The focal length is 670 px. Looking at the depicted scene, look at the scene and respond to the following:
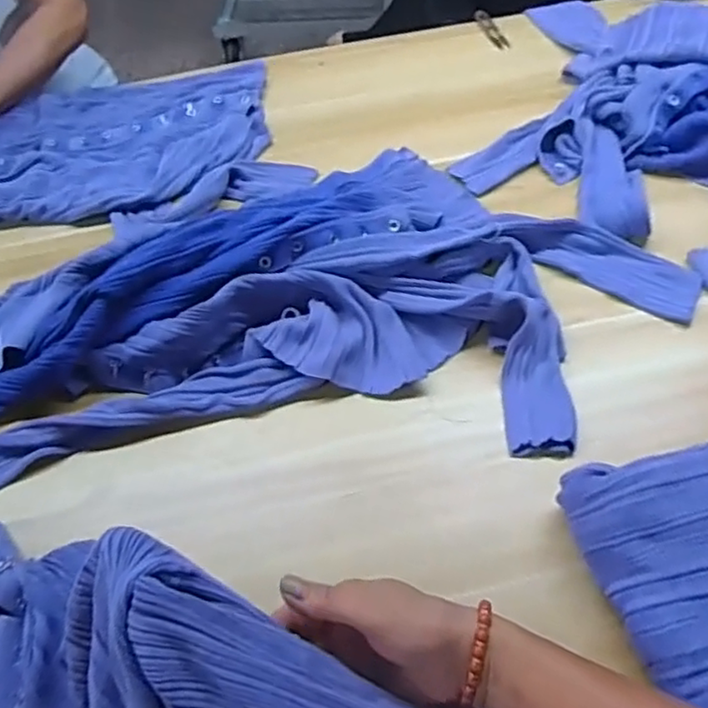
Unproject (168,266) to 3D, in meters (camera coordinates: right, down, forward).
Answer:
(-0.178, -0.084, 0.630)

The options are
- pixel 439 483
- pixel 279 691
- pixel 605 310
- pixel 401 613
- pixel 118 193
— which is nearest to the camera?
pixel 279 691

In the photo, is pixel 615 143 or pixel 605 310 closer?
pixel 605 310

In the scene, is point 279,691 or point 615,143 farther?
point 615,143

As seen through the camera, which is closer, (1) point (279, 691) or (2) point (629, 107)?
(1) point (279, 691)

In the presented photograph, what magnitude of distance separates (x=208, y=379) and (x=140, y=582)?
27.1 cm

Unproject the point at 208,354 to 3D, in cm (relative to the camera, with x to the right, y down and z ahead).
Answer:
(-13.9, 0.1, 62.8)

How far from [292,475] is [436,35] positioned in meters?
0.726

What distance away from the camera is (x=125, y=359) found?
606 mm

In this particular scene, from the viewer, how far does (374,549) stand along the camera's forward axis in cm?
54.3

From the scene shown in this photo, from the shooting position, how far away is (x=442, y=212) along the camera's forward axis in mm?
718

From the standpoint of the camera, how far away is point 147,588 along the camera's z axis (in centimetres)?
36.1

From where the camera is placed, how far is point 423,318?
63.8 centimetres

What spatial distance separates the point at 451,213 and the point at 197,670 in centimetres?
51.9

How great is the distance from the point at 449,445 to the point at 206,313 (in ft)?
0.811

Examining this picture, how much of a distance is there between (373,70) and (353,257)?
439 millimetres

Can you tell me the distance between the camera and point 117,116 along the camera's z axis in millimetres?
890

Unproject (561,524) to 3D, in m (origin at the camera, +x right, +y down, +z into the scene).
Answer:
(0.160, 0.132, 0.530)

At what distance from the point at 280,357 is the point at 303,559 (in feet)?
0.583

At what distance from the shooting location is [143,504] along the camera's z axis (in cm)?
56.4

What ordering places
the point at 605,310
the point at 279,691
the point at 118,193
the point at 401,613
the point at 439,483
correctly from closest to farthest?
the point at 279,691
the point at 401,613
the point at 439,483
the point at 605,310
the point at 118,193

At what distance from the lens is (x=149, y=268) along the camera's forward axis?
2.039ft

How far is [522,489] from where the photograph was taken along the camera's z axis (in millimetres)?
555
